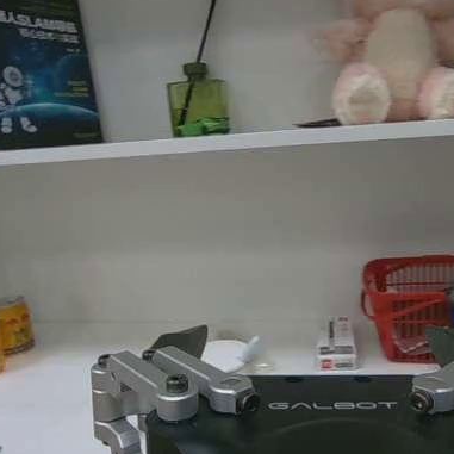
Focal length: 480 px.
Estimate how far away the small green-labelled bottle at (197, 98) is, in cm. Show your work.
True span ≈ 9.5 cm
Endpoints: (169, 101), (225, 96)
Span in pixels = √((225 - 169)² + (101 - 96)²) = 56 px
Distance from the camera = focal length · true span / span in pixels = 480 · 9.5 / 56 = 81.4 cm
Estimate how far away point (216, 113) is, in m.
0.82
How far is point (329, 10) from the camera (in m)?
0.78
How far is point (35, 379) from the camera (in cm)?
73.3
